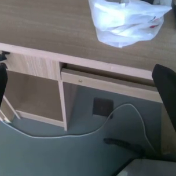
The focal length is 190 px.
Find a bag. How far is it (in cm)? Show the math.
Pixel: (125, 7)
Edges: (91, 10), (170, 10)
Span in the image = 170 - 91 = 79 px
True span ≈ 16.3 cm
Depth = focal length · true span / span in the image = 190 · 16.3 / 79 = 39.2 cm
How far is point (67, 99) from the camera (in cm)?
78.6
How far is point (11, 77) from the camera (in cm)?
88.1
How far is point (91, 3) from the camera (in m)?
0.399
